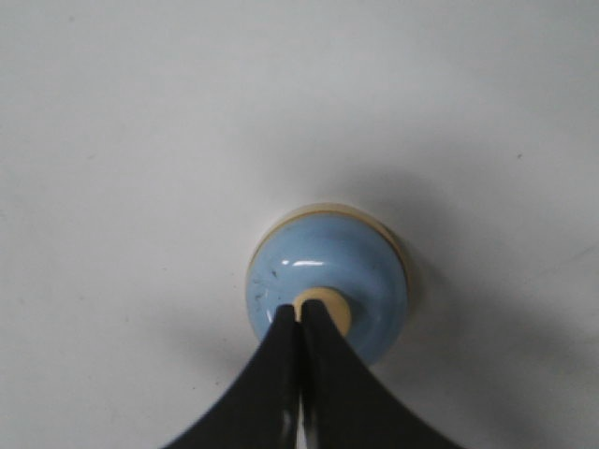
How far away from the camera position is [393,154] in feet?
0.59

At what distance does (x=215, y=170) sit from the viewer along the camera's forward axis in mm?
186

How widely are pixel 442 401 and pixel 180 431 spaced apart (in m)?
0.11

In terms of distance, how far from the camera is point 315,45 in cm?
17.8

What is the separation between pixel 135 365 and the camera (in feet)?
0.65

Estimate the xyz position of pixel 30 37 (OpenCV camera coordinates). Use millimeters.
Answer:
(-107, -71, 186)

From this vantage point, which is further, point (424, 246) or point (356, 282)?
point (424, 246)

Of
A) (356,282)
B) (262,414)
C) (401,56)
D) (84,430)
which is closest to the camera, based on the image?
(262,414)

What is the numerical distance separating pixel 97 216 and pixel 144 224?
0.02m

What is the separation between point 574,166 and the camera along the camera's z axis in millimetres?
176

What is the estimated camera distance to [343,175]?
0.18m

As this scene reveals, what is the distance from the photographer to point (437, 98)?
0.18 metres

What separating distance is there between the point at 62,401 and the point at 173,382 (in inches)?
2.00

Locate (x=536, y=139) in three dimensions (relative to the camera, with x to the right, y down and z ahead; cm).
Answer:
(9.1, -2.8, 17.6)

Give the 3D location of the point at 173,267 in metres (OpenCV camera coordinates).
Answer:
(-0.051, 0.022, 0.192)

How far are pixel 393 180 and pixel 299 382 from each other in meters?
0.11

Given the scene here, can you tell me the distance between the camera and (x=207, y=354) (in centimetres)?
19.6

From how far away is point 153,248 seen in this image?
0.19 meters

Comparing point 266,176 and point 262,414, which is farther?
point 266,176

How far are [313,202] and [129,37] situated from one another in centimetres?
9.7

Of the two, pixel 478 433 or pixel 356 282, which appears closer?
pixel 356 282

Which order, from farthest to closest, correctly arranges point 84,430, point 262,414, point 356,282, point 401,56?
1. point 84,430
2. point 401,56
3. point 356,282
4. point 262,414

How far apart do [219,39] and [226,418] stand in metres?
0.15
